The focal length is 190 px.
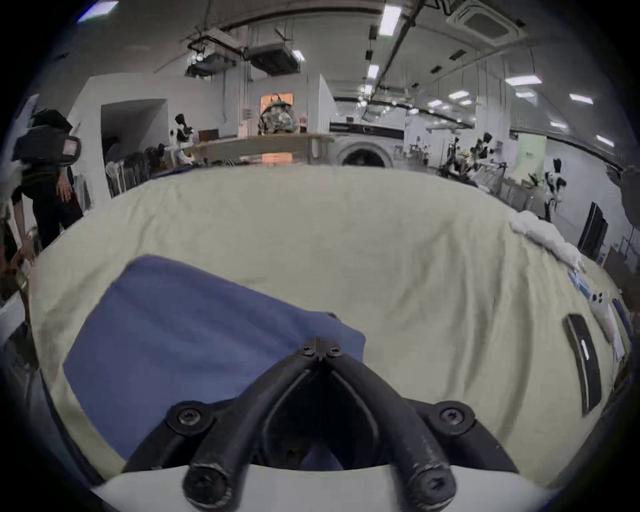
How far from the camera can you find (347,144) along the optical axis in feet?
4.137

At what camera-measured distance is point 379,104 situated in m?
5.473

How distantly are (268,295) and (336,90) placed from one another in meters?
8.462

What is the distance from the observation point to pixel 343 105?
5.841m

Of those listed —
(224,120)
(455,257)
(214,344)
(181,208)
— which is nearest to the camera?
(214,344)

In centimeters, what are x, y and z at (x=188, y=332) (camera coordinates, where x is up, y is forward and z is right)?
(-7.9, 15.5, -13.6)

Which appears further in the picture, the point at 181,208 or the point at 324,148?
the point at 324,148

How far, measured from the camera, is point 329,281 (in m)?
0.193

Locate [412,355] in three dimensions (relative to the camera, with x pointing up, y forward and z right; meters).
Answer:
(-0.075, 0.120, 0.070)

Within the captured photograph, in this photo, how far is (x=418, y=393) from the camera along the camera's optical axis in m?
0.096

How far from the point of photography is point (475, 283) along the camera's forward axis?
0.178 metres

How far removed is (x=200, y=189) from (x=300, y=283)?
490 mm

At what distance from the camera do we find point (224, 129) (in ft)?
15.362

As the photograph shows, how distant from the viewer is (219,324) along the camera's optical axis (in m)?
0.164

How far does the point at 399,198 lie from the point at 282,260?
338mm

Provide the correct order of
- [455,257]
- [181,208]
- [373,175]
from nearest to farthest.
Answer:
[455,257] → [181,208] → [373,175]

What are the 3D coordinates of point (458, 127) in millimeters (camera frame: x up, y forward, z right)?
(4981, 4918, 5382)

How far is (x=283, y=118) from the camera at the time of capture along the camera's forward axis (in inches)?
42.17

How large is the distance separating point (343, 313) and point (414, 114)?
26.670 ft

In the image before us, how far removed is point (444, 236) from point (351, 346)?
0.776ft

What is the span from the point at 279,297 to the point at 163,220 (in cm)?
32.9

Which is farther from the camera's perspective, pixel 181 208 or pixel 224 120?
pixel 224 120

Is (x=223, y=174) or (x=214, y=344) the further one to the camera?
(x=223, y=174)
